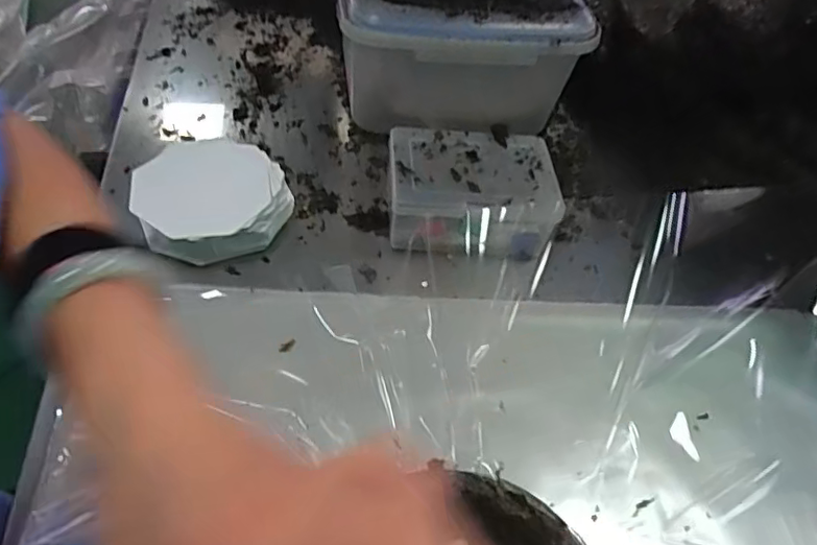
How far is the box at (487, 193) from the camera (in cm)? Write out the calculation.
Endpoints: (389, 202), (565, 203)
Real span ≈ 19.4 cm
Span in pixels = sqrt((565 - 389)^2 + (203 - 202)^2) = 176 px
Focal length ≈ 600 px
Distance = focal length * real span / span in pixels = 600 * 19.4 / 176 = 66.1 cm
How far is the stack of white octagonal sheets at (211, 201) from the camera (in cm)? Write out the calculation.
Endpoints: (128, 201), (294, 201)
Real span ≈ 17.9 cm
Span in pixels = 294 - 128 = 166 px
Distance = focal length * real span / span in pixels = 600 * 17.9 / 166 = 64.7 cm
